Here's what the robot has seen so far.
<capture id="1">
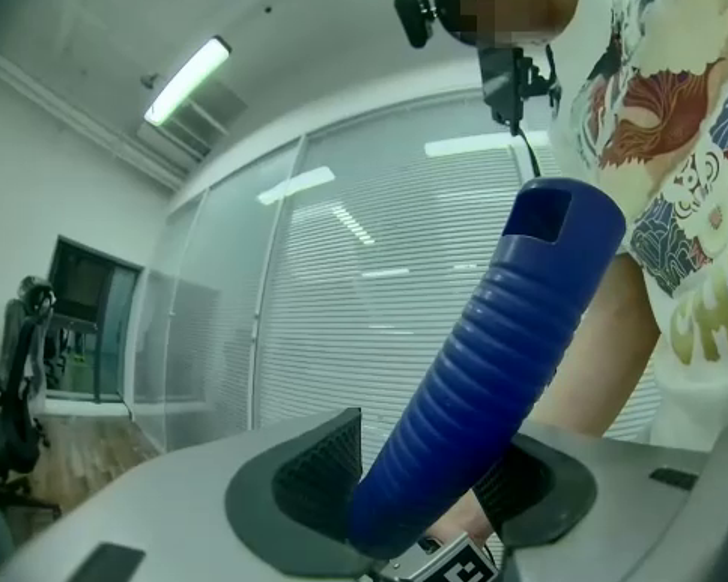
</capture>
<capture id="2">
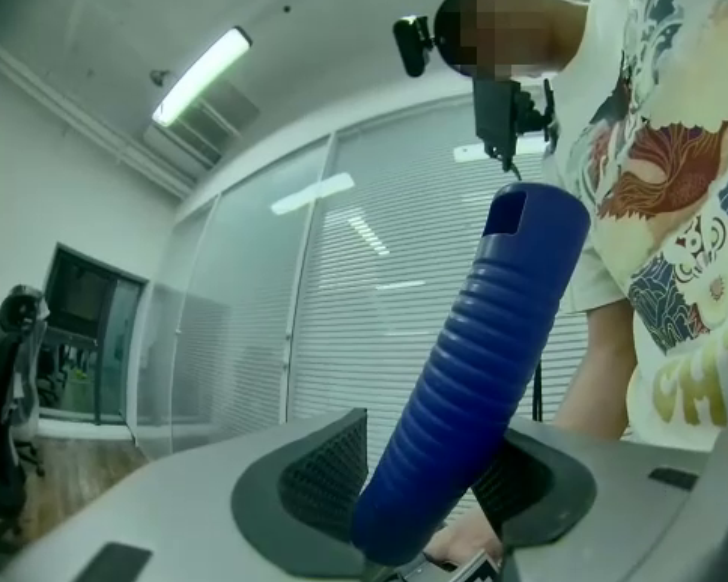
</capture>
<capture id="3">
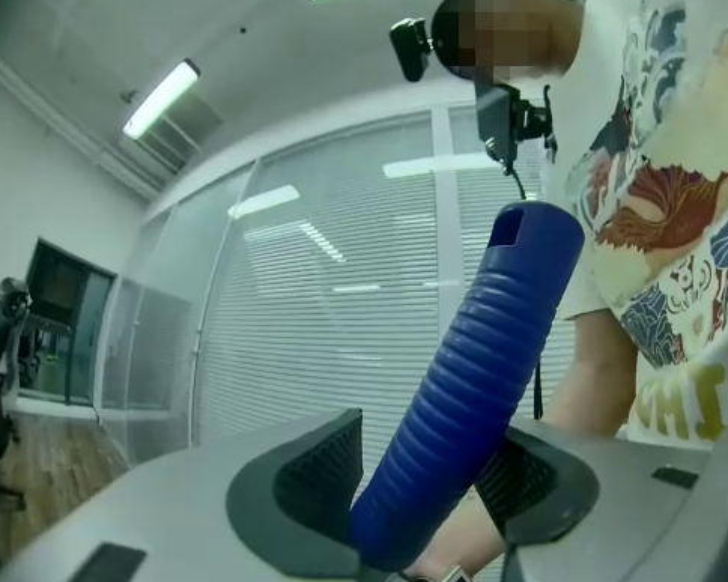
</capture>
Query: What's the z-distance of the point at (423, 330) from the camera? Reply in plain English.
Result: From the viewpoint of this photo, the point at (423, 330) is 69.8 centimetres away.
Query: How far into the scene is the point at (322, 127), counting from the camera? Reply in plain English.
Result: The image puts the point at (322, 127) at a depth of 135.3 centimetres.
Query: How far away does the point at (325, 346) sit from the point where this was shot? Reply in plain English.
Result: The point at (325, 346) has a depth from the camera of 82.4 centimetres.
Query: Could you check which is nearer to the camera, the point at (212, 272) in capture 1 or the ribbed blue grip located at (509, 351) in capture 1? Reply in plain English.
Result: In the depth comparison of the point at (212, 272) in capture 1 and the ribbed blue grip located at (509, 351) in capture 1, the closer one is the ribbed blue grip located at (509, 351) in capture 1.
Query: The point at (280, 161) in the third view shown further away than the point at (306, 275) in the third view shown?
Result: Yes.
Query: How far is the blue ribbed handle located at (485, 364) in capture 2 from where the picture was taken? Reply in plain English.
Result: The blue ribbed handle located at (485, 364) in capture 2 is at a depth of 5.0 centimetres.
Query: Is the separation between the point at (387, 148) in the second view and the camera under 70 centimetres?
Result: No.
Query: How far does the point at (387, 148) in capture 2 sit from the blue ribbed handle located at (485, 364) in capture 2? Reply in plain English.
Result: The straight-line distance between the blue ribbed handle located at (485, 364) in capture 2 and the point at (387, 148) in capture 2 is 110.5 centimetres.
